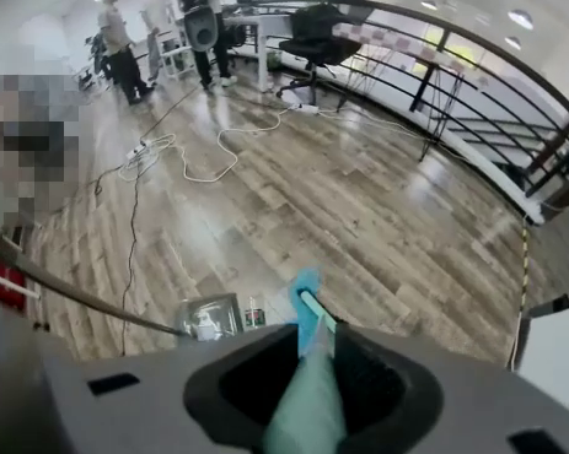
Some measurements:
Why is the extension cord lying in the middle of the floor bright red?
The cord lying in the middle of the floor is white, not bright red.
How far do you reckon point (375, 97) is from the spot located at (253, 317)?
Somewhere around 213.8 centimeters.
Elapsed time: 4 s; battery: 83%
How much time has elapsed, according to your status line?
The elapsed time is 4 s.
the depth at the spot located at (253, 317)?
Somewhere near 64.0 centimeters.
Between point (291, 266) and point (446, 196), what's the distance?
Straight line: 113.5 centimeters.
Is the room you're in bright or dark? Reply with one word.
Bright
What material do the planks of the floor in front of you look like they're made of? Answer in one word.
Wood
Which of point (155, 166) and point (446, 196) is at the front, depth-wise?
Point (446, 196) sits closer.
